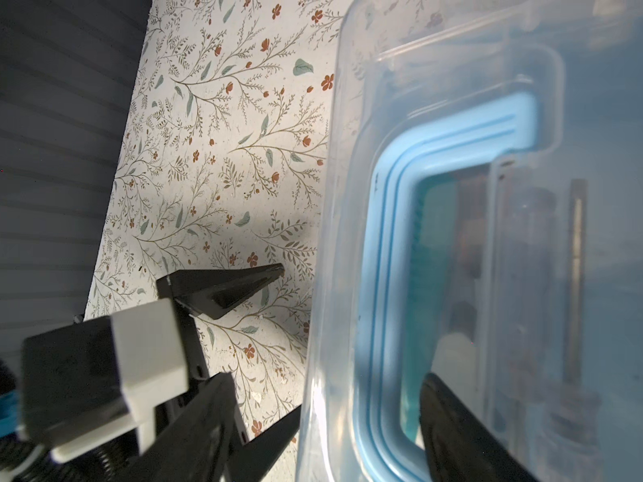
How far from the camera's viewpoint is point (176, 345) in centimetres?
10.9

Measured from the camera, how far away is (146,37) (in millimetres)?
549

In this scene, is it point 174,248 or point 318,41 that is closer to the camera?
point 318,41

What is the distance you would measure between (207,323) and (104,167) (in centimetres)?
47.1

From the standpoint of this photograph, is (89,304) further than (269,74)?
Yes

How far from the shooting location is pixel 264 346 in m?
0.298

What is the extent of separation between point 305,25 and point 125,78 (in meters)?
0.504

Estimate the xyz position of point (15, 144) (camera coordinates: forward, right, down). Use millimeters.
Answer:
(489, -545, -161)

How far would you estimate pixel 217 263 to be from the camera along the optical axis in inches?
13.98

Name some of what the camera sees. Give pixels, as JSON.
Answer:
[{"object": "handle", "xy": [394, 271]}]

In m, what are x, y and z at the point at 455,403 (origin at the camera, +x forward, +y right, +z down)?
(0.078, 0.039, 0.044)

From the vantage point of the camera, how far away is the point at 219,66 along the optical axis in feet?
1.288

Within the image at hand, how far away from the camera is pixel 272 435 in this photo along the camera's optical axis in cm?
15.7

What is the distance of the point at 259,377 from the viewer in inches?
11.72

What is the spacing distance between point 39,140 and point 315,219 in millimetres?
591

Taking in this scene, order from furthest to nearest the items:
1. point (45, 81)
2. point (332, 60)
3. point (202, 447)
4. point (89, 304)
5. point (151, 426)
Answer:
point (89, 304), point (45, 81), point (332, 60), point (151, 426), point (202, 447)

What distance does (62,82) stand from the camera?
51.7 centimetres

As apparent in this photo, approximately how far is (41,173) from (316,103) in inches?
22.77
